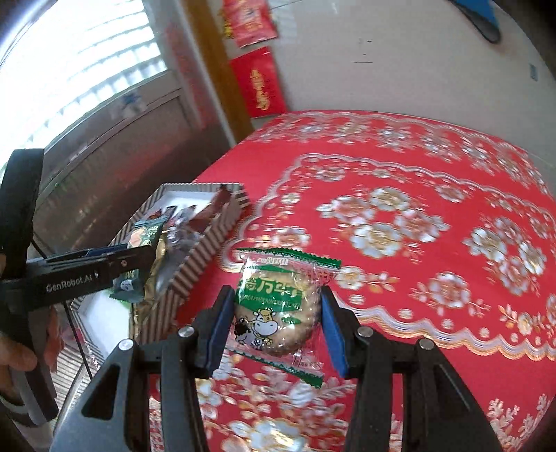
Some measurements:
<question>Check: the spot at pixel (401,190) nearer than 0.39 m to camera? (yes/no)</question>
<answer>Yes</answer>
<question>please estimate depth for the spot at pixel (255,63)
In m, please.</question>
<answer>0.555 m</answer>
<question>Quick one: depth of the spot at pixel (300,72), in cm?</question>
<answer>52.6 cm</answer>
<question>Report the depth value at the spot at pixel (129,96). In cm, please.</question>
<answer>40.3 cm</answer>
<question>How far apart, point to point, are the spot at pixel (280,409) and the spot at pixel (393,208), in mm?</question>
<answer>264 mm</answer>
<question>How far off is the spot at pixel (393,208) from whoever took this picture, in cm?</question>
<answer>25.2 cm</answer>
